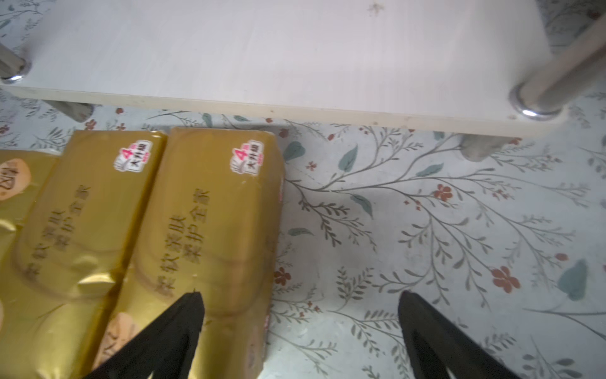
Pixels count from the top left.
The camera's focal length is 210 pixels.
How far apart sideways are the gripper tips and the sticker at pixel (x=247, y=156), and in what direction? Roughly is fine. left 4 cm
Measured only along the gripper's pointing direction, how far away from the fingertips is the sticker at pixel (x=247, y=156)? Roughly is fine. 8 cm
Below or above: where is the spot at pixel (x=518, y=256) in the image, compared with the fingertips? above
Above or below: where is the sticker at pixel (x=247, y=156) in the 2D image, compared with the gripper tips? above
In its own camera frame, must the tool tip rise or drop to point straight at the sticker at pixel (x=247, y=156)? up
